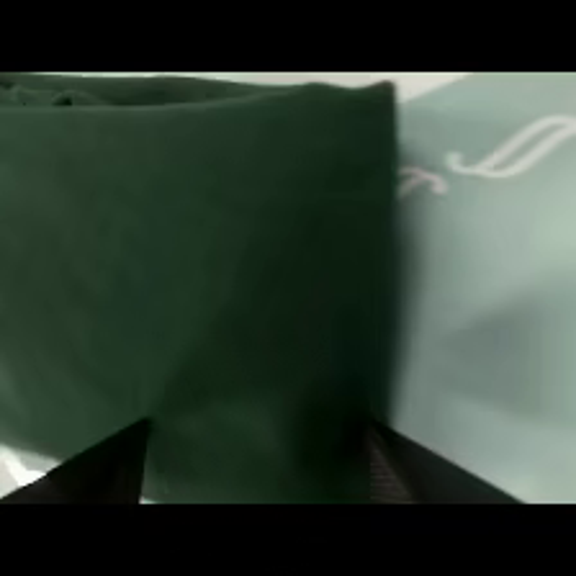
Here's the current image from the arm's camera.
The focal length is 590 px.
The distance between the camera and the point at (x=466, y=402) comes out to 6.6 inches.
Measured from the camera, the farther of the point at (x=531, y=466) and the point at (x=564, y=276) is the point at (x=531, y=466).
The segment joining the point at (x=466, y=402) and the point at (x=513, y=402) has a length of 0.5 inches.
